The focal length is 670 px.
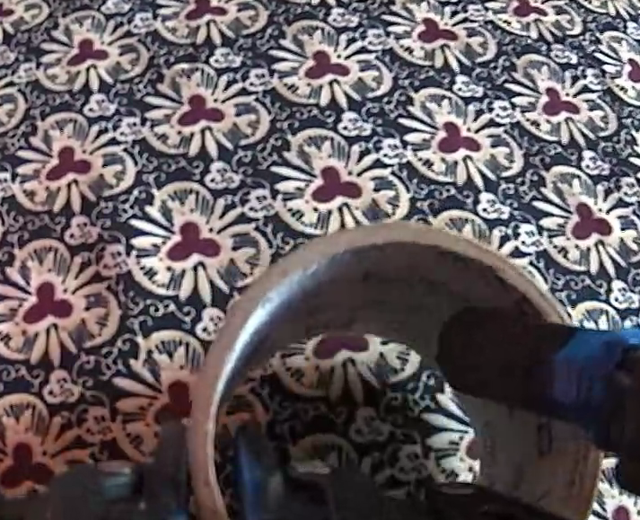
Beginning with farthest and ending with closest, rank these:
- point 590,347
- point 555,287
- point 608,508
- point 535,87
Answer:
point 535,87, point 555,287, point 608,508, point 590,347

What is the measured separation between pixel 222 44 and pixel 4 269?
113 millimetres

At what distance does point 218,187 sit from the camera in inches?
8.29

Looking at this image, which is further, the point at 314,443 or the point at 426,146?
the point at 426,146

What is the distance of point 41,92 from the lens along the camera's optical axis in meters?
0.222

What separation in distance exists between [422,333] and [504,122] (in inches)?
3.97

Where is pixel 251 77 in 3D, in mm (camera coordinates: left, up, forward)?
(23, 65, 230)

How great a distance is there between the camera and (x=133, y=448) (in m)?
0.174

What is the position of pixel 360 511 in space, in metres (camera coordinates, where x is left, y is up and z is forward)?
(-0.006, -0.034, 0.087)

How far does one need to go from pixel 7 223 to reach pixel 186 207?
59 mm

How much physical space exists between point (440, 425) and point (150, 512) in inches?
4.34

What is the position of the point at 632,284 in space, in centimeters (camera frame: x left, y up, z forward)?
(-10.6, -0.8, 20.9)

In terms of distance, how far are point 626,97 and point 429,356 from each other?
0.143 meters

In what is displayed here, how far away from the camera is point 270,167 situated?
8.46 inches

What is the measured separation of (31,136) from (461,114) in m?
0.152

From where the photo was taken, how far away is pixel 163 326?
0.623 ft

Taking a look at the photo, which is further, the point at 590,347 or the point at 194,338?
the point at 194,338

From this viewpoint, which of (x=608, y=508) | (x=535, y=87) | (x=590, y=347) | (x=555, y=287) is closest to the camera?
(x=590, y=347)

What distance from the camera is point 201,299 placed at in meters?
0.195

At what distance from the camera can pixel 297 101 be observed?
22.7 centimetres

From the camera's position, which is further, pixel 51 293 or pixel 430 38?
pixel 430 38

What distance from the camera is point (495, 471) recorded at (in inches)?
6.22

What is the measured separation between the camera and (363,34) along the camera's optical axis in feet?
0.795
